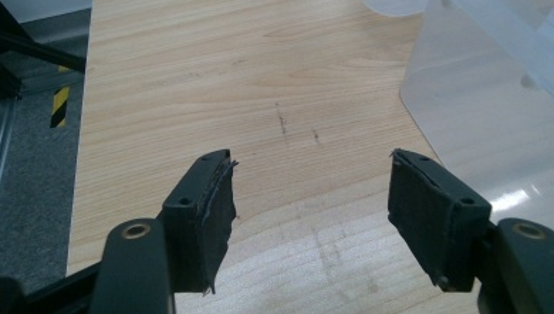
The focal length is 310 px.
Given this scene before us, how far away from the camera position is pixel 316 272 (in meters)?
0.17

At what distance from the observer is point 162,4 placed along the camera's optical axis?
314mm

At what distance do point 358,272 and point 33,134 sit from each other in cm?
120.2

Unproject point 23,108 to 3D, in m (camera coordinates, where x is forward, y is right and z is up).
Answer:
(1.075, -0.884, 0.169)

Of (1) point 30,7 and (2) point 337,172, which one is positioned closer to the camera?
(2) point 337,172

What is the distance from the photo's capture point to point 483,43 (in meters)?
0.14

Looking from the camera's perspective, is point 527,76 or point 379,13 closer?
point 527,76

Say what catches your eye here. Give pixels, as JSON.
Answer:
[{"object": "large clear plastic storage box", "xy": [490, 91]}]

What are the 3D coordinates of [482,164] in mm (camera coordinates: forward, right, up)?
(164, 111, -4)

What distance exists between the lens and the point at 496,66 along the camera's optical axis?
135 millimetres

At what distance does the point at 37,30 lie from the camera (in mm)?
1234

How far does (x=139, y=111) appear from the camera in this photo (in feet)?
0.80

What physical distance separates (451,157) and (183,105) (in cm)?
19.2

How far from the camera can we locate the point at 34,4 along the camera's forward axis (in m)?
1.18

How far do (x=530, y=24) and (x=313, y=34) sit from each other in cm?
18.1

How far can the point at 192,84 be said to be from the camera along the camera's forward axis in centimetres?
25.3

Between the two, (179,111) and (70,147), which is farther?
(70,147)

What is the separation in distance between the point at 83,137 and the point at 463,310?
27.2 cm
